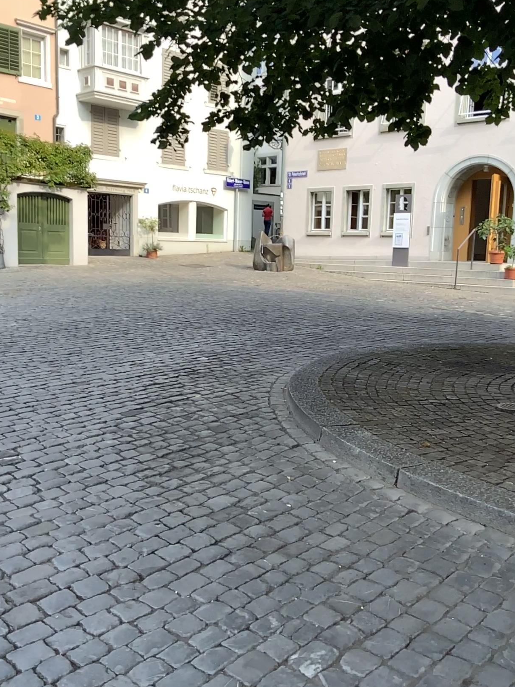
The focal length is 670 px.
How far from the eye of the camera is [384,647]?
2.35 m

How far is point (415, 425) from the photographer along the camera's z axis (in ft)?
15.1

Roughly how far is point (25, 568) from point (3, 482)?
1009 millimetres

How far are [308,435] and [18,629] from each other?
2517 mm

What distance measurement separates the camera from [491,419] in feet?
15.7

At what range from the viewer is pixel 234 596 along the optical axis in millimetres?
2644

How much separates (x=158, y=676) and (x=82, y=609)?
494 mm

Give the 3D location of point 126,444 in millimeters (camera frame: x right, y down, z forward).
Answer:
(-853, 663, 4401)

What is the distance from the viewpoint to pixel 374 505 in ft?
11.6

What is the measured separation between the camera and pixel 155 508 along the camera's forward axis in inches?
136

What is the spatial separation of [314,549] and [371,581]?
34cm

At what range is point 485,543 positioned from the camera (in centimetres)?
310

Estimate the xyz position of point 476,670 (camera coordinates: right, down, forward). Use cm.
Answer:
(72, 108, 226)

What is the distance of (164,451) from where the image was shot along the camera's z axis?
14.1 feet

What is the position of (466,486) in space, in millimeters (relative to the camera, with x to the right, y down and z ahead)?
(1099, 750, 3586)

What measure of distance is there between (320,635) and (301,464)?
1751mm

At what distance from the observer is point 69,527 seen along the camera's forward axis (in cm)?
320
